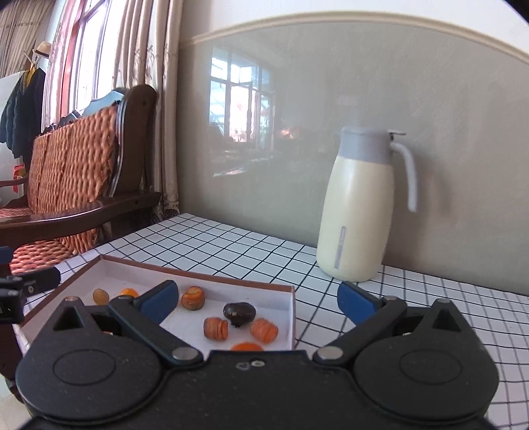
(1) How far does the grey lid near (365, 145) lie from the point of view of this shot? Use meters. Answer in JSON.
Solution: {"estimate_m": 0.363}
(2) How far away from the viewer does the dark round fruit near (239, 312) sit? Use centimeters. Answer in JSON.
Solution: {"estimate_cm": 30.5}
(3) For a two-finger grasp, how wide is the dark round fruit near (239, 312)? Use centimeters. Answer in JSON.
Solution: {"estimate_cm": 4.2}
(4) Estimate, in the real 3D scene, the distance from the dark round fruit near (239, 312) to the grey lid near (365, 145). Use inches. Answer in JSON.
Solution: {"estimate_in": 12.5}
